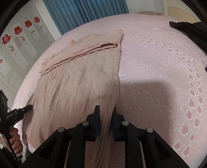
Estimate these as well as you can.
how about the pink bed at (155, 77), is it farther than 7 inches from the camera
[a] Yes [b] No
b

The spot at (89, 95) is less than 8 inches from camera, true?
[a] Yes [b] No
a

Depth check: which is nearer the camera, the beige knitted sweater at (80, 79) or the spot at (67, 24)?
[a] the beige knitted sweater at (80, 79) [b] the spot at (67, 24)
a

